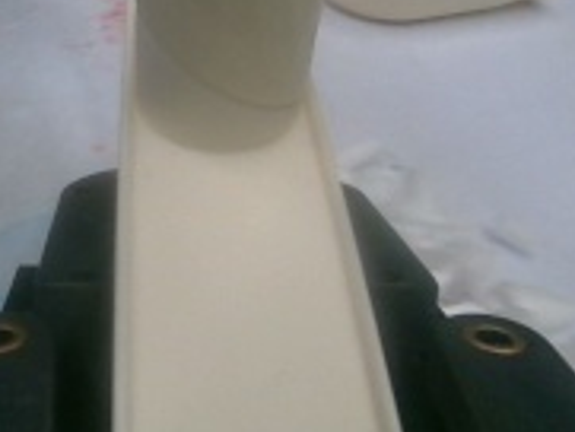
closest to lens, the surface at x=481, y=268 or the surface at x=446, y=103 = the surface at x=481, y=268
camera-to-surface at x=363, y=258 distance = 9 centimetres
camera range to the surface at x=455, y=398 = 7 centimetres
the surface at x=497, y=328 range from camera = 8 centimetres
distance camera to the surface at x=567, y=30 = 32 centimetres
